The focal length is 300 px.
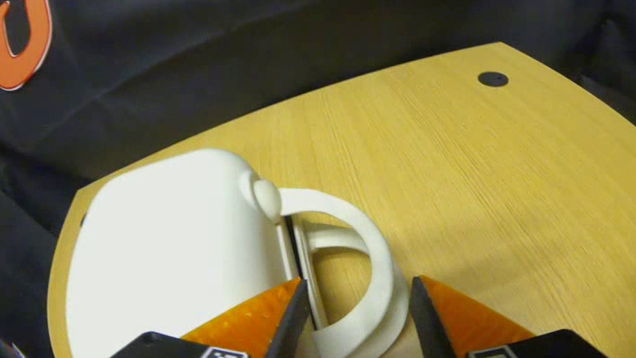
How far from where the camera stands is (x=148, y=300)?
146 millimetres

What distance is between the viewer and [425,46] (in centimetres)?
44.7

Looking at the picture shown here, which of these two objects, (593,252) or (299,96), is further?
(299,96)

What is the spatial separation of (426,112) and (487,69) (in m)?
0.178

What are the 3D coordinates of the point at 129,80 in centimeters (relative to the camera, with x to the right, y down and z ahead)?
(-35.3, -19.0, 41.1)

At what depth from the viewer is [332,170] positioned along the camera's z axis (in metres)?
0.373

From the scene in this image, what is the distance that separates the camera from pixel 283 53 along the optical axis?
16.89 inches

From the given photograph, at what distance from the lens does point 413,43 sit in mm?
440

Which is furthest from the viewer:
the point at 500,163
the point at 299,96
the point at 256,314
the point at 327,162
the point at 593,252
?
the point at 299,96

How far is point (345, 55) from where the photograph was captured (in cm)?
44.9

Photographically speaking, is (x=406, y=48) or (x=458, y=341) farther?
(x=406, y=48)

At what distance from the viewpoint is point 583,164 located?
24.3 cm

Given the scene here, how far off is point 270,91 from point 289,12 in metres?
0.163

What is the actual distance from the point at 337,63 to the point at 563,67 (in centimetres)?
56.6

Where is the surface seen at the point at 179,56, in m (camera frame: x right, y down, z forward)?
(-0.243, -0.222, 0.402)

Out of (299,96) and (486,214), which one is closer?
(486,214)

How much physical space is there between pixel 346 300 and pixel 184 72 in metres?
0.455

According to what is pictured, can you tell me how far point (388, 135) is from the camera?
0.382 metres

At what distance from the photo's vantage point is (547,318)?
0.170 meters

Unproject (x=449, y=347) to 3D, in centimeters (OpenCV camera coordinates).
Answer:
(4.2, 6.9, 7.7)

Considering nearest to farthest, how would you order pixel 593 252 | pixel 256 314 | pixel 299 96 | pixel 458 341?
1. pixel 458 341
2. pixel 256 314
3. pixel 593 252
4. pixel 299 96

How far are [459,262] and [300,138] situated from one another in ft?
0.975

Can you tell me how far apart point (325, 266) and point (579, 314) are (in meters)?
0.266
